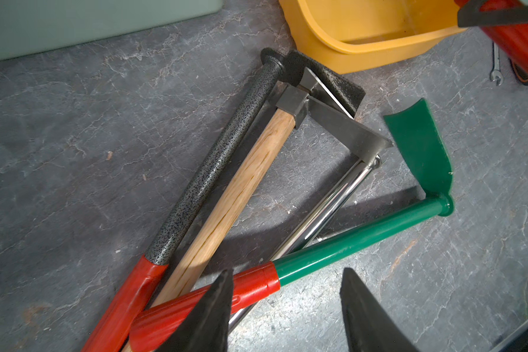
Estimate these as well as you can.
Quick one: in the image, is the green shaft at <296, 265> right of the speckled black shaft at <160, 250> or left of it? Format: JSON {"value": "right"}
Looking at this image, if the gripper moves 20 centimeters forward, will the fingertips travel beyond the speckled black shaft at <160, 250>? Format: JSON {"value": true}
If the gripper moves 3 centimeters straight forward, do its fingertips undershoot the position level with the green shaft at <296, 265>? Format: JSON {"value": true}
